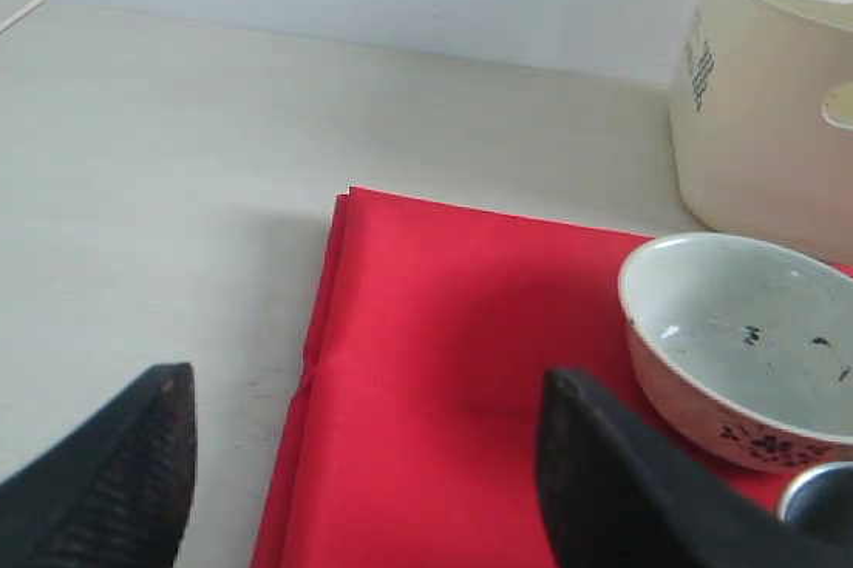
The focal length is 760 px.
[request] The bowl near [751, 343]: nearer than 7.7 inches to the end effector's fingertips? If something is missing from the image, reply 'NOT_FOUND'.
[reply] no
